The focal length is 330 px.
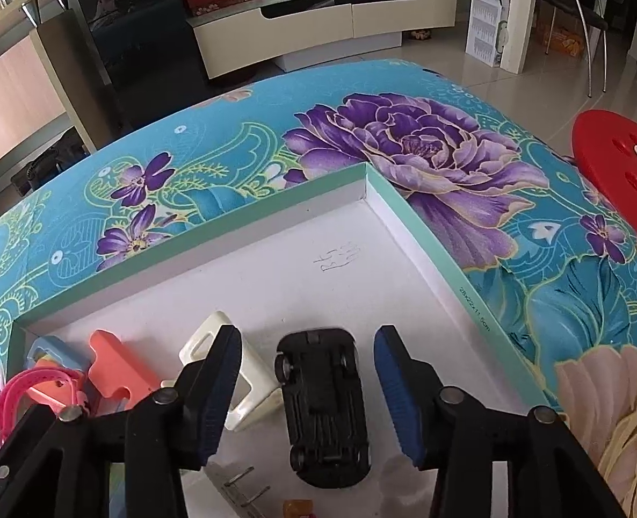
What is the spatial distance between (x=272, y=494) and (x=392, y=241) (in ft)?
0.529

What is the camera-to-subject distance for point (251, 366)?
137 millimetres

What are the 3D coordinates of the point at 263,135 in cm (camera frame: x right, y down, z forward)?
(-4.9, -11.1, 27.7)

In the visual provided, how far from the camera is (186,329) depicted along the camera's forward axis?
18.4 centimetres

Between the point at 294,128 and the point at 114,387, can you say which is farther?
the point at 294,128

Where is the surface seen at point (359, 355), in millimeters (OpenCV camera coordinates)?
(21, 50, 166)

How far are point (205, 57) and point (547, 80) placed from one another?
5.402 ft

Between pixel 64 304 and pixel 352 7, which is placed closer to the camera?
pixel 64 304

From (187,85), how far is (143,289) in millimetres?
1118

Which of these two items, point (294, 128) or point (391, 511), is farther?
point (294, 128)

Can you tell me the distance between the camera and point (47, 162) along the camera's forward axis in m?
0.755

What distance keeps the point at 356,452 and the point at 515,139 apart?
28.5cm

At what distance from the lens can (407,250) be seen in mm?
196

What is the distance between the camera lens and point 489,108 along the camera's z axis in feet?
0.942

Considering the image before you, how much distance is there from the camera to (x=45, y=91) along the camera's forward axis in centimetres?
83.5

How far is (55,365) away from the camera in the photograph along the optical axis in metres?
0.154

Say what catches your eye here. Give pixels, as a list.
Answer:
- red round stool (629,202)

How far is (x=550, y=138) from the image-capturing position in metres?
0.953
